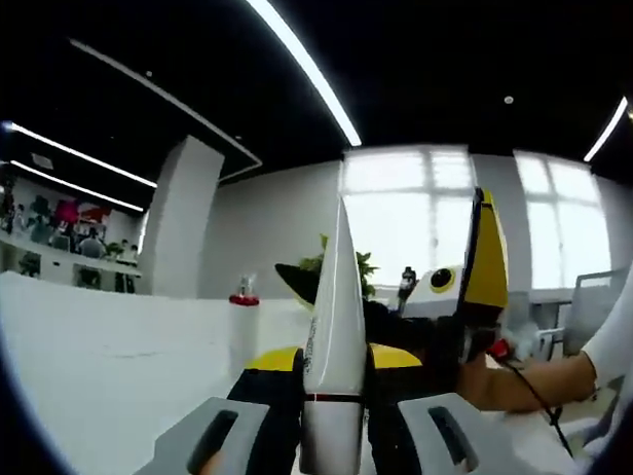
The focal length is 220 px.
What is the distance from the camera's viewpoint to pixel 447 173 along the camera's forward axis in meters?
2.229

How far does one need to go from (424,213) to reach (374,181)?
29.49 inches

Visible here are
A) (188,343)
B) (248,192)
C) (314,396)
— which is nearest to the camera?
(314,396)

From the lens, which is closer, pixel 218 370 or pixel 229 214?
pixel 218 370

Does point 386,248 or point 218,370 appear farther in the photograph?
point 386,248

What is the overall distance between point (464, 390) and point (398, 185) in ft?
8.608

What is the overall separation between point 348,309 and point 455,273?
14.5cm

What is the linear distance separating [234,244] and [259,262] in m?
0.671

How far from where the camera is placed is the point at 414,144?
8.190ft

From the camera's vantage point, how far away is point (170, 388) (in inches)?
7.27

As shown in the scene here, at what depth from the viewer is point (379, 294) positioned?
7.450 feet

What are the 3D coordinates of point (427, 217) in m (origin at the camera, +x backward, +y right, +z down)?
(-2.237, 1.259, -0.239)

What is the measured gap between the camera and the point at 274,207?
3.181m

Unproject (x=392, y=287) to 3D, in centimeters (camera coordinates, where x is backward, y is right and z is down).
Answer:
(-223.4, 82.3, 54.1)

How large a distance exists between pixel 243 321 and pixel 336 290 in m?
0.243

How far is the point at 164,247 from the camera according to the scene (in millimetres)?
2184

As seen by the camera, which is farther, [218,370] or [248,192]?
[248,192]

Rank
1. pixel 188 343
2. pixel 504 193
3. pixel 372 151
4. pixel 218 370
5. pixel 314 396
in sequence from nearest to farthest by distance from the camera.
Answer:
pixel 314 396, pixel 218 370, pixel 188 343, pixel 504 193, pixel 372 151

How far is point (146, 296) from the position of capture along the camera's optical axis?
0.684 metres

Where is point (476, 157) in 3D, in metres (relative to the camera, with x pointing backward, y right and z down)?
(-2.088, 2.011, -1.050)

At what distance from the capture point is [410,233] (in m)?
2.290

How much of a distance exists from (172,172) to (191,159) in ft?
1.040

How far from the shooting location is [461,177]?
2135 millimetres
